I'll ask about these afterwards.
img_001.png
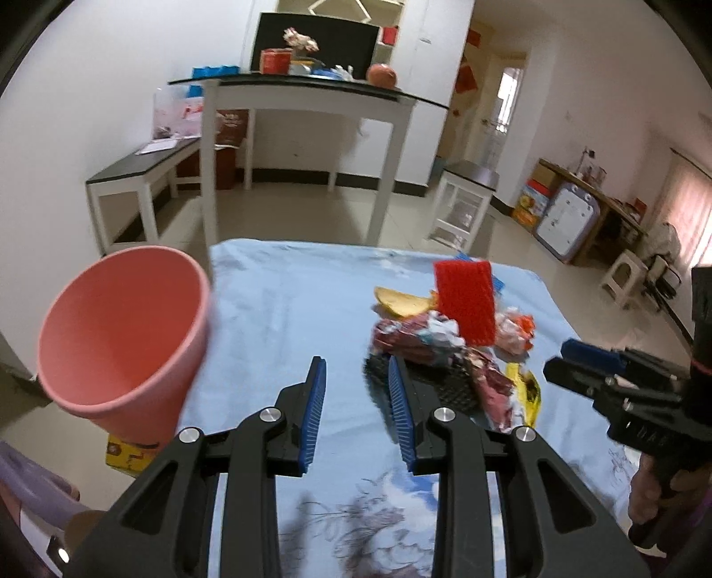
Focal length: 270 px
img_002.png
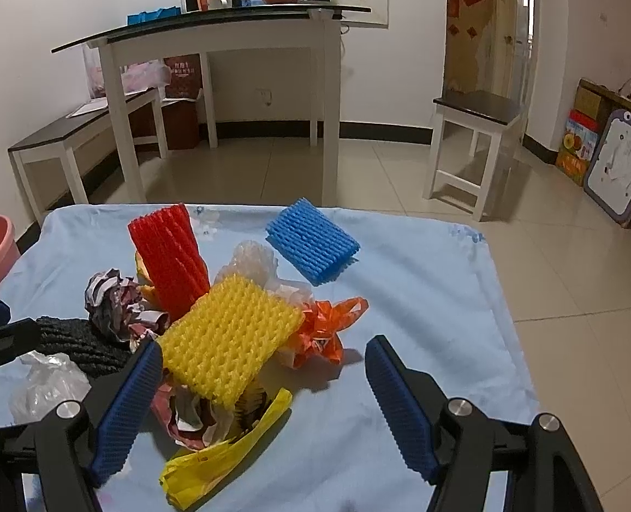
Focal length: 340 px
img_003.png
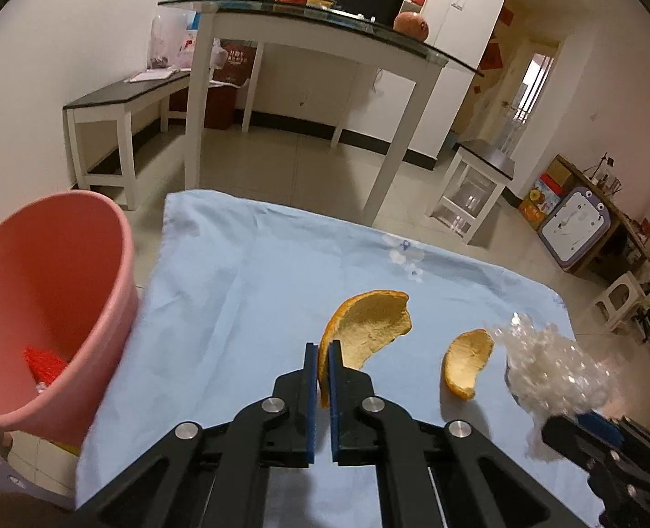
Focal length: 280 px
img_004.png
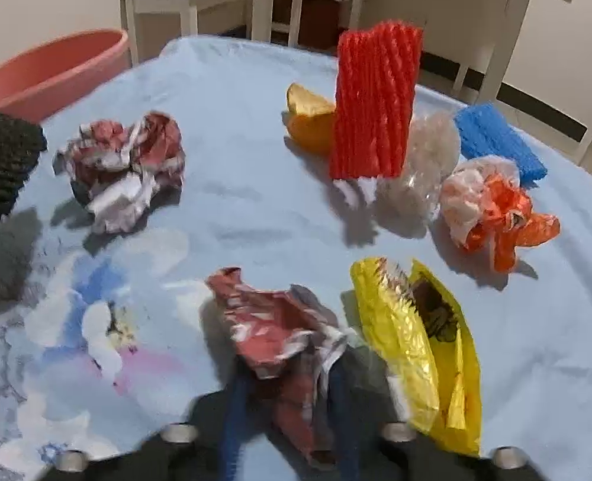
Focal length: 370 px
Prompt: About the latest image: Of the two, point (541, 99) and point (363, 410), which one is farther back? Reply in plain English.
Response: Point (541, 99) is the more distant one.

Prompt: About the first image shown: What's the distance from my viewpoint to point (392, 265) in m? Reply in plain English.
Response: The depth is 0.375 m.

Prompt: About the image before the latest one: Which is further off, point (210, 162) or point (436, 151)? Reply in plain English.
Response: It's point (436, 151).

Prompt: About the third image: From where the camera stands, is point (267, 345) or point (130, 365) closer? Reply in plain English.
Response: That would be point (130, 365).

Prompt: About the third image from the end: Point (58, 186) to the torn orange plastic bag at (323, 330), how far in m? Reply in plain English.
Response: roughly 1.541 m

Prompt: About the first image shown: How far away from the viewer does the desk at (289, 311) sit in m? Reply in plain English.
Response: 0.281 m from the camera.

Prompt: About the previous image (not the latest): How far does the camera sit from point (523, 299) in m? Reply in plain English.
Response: I'd estimate 0.296 m.

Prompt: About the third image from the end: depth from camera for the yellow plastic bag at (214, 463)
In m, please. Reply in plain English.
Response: That's 0.145 m.

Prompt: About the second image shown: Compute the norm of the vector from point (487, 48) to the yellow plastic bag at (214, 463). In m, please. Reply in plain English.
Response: Somewhere around 3.717 m.

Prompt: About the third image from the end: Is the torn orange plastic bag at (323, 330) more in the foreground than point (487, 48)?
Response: Yes

